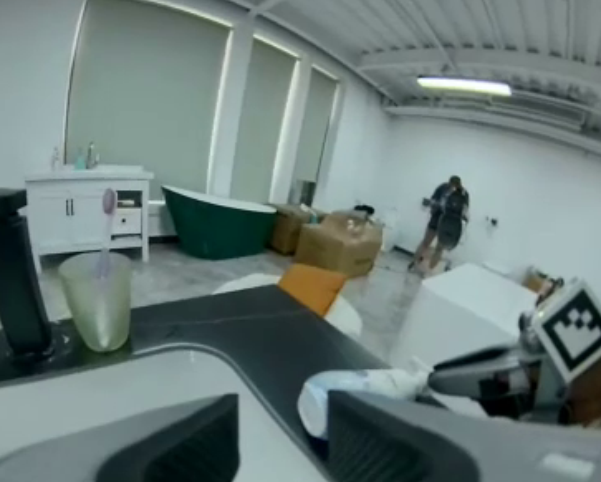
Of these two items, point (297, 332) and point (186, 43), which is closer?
point (297, 332)

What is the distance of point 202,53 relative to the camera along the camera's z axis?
7.086ft

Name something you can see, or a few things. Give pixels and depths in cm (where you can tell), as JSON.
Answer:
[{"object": "black tap", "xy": [10, 274]}, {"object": "pale green cup", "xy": [96, 302], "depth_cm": 19.2}]

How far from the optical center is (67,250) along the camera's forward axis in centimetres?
144.9

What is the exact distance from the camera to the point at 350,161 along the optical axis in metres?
3.954

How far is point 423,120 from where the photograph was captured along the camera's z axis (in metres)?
3.909

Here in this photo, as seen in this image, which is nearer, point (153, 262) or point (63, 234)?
point (63, 234)

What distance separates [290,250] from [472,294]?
183.5 cm

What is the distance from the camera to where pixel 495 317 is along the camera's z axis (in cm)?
107.9

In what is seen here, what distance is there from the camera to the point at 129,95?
6.090ft

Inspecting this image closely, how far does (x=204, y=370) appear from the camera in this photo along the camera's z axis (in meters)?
0.248

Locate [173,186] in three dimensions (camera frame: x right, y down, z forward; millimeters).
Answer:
(-1319, -600, 2418)

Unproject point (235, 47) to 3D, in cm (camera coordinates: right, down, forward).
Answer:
(-62.4, -205.4, 226.5)

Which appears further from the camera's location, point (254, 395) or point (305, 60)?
point (305, 60)

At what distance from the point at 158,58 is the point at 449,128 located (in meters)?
4.071

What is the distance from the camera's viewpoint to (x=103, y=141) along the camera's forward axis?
182.5cm

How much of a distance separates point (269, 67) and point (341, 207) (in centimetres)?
236.4

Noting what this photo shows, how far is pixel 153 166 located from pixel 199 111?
743 mm
